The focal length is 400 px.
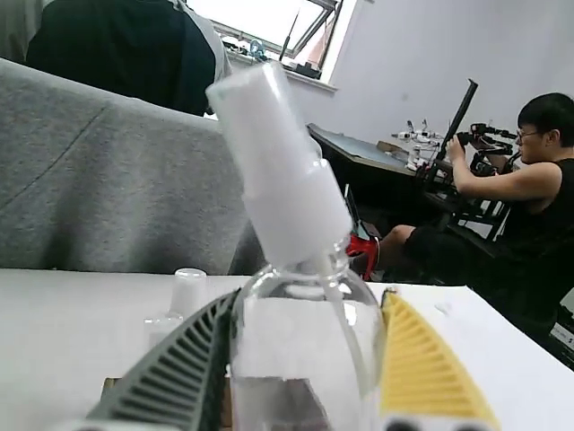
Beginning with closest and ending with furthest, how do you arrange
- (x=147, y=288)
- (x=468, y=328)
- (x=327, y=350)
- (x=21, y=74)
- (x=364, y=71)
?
(x=327, y=350) < (x=21, y=74) < (x=147, y=288) < (x=468, y=328) < (x=364, y=71)

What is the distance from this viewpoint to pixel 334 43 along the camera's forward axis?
2.574 metres

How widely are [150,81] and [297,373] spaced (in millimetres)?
620

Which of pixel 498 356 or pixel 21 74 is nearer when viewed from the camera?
pixel 21 74

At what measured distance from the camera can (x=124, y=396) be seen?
81 millimetres

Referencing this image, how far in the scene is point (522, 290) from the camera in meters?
1.272

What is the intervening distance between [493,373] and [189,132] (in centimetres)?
48.1

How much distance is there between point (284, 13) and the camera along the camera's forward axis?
2339 millimetres

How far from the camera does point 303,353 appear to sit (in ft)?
0.332

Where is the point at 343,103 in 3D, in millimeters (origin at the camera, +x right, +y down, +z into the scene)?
(358, -741, 2657)

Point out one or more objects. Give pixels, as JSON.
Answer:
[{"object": "clear bottle", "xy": [305, 358]}]

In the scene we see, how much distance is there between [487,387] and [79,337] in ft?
1.507

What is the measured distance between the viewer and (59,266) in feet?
1.426

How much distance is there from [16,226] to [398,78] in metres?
2.657

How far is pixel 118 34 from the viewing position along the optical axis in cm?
59.7

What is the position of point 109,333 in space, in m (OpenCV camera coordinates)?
(-0.171, 0.112, 0.388)

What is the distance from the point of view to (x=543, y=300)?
127.9cm

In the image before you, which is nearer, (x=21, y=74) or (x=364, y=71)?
(x=21, y=74)
